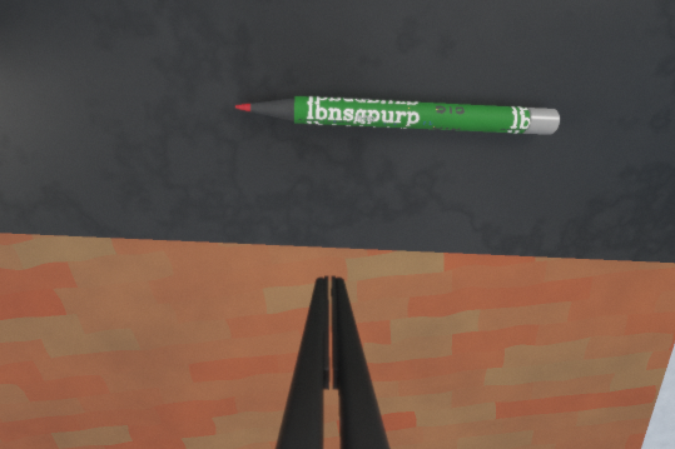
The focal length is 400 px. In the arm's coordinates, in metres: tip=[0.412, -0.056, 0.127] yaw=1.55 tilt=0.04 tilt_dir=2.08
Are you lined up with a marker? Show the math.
Marker: at (410, 114)
Where the gripper would land: (323, 189)
Gap right in the picture ~ 0.039 m
Gap up in the picture ~ 0.042 m
Picture right, in the arm's axes = (cos(yaw), sin(yaw)) = (cos(1.55), sin(1.55)) = (0.021, 1.000)
Picture up, in the arm's axes = (-sin(yaw), cos(yaw)) = (-1.000, 0.021)
Move = gap right * picture right + gap up * picture up = 0.039 * (0.021, 1.000) + 0.042 * (-1.000, 0.021) = (-0.041, 0.040) m
New position = tip + move = (0.412, -0.056) + (-0.041, 0.040) = (0.371, -0.016) m
Distance to move = sqrt((-0.041)**2 + 0.040**2) = 0.057 m
Lined up (within 0.02 m)? 0.057 >= 0.02, so no
